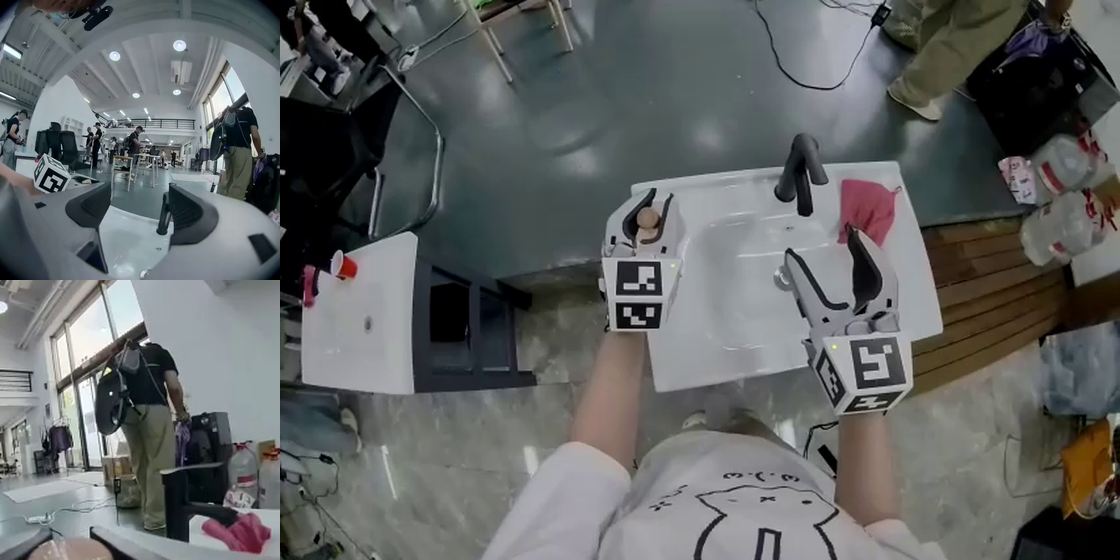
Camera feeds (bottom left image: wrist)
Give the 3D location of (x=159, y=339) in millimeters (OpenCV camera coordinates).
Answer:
(358, -1272, 3011)

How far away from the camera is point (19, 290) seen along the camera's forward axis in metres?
4.224

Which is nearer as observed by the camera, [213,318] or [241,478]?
[241,478]

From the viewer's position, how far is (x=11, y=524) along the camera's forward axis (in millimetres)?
1412

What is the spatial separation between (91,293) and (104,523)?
534.1 cm

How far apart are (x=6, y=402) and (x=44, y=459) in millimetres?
2300

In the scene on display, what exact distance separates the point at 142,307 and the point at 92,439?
3.247m

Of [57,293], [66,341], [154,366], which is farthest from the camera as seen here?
[66,341]

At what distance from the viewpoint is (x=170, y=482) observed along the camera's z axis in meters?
0.299

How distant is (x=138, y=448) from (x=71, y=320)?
17.186 feet

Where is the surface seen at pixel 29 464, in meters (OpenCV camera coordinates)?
(-3.742, 1.553, 5.536)

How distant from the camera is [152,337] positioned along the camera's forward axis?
3.083 m

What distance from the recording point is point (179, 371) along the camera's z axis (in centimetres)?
287.3

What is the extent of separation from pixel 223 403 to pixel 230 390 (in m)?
0.196

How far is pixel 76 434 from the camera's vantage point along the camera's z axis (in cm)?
516.4

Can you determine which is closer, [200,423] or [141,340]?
[200,423]

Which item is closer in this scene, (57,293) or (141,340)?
(141,340)

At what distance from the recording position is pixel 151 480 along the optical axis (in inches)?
55.28

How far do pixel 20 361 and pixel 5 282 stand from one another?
3.160m

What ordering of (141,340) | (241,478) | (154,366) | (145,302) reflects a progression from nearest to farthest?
(154,366), (241,478), (145,302), (141,340)

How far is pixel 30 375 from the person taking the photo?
6.018 meters

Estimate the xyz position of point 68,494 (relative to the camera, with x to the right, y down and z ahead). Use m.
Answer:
(-1.065, 1.171, 2.606)

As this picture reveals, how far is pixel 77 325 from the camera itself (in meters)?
4.955
